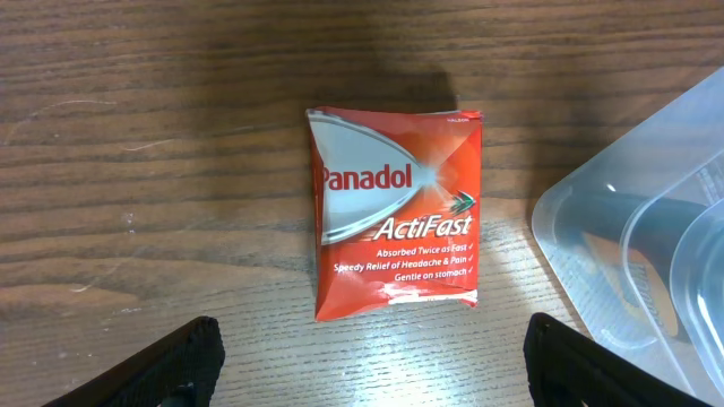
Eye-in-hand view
The horizontal offset in the image from the tool tip to the container at (634, 227) is 14.4 cm to the right.
The horizontal offset in the image from the tool tip to the red Panadol packet at (396, 209) is 1.3 cm to the right.
The forward offset of the red Panadol packet at (396, 209) from the gripper's fingertips along the tool axis is 5.5 cm.
Moving straight along its axis, the tool tip reaches the level of the container at (634, 227) after 9.8 cm.
